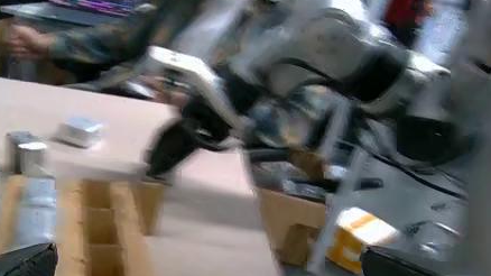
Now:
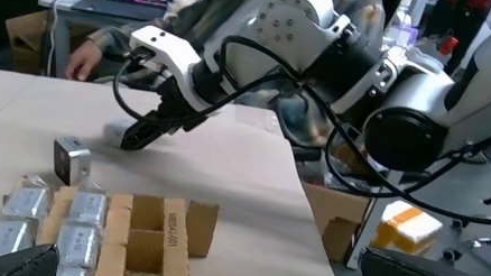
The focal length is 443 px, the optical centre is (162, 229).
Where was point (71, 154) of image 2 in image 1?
[22, 146]
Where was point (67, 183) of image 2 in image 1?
[18, 172]
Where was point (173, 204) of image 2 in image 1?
[119, 187]
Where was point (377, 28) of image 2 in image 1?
hidden
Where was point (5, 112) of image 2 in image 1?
out of view
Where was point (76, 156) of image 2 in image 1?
[26, 147]
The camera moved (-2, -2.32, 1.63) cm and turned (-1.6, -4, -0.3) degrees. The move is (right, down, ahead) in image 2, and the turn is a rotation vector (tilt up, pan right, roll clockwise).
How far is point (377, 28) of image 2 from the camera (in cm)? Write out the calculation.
Match in image 1: hidden, so can't triangulate
Depth by eye: about 83.7 cm
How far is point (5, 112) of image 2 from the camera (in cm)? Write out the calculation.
Match in image 1: out of view, so can't triangulate
Depth by eye: about 59.3 cm
